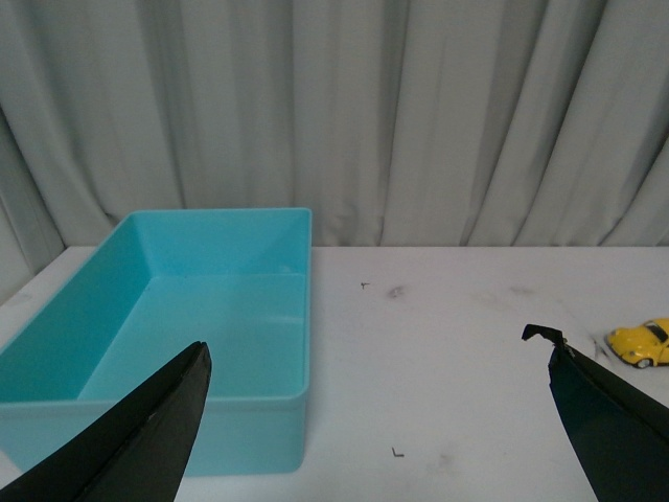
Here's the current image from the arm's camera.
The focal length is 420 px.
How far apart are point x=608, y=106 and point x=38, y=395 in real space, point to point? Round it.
About 72 cm apart.
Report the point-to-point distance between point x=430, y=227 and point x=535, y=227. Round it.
Looks like 16 cm.
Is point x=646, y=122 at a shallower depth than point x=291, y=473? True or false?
False
